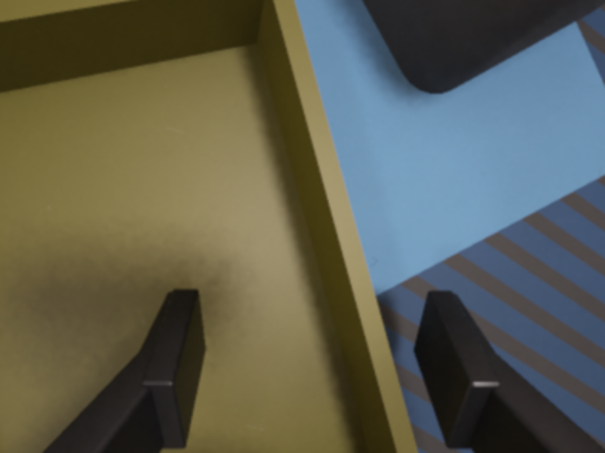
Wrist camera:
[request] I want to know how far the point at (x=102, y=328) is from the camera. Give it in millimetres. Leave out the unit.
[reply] 139
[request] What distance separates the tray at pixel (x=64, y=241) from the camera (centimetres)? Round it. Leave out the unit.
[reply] 14
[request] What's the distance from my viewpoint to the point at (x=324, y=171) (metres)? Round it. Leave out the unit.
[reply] 0.12
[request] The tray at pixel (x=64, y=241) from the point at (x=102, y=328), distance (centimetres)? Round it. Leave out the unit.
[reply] 3
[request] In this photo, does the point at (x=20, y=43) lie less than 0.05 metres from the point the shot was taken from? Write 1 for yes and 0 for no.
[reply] 0
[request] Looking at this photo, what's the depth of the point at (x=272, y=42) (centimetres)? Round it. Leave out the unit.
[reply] 13
